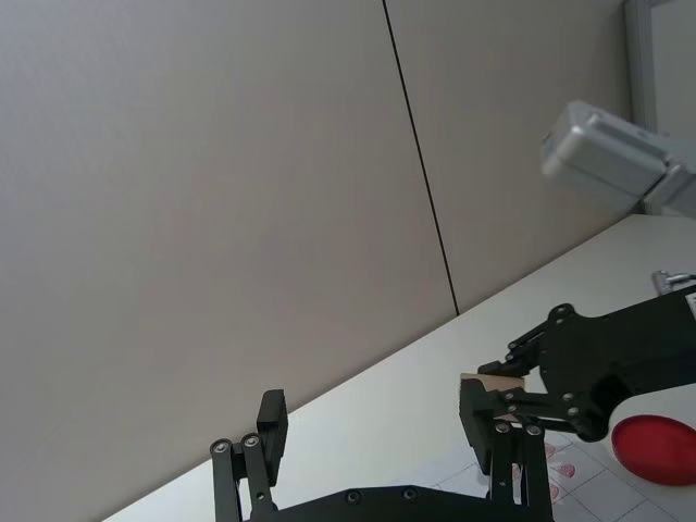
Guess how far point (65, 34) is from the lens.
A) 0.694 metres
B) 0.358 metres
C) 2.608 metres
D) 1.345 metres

B

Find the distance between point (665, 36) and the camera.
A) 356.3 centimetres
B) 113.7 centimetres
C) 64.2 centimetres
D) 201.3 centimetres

C

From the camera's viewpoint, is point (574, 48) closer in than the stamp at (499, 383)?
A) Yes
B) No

B

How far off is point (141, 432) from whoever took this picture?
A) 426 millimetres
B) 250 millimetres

A

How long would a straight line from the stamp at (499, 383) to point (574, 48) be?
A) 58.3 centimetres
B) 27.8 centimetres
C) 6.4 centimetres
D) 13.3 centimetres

A

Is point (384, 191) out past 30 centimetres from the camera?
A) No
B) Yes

B

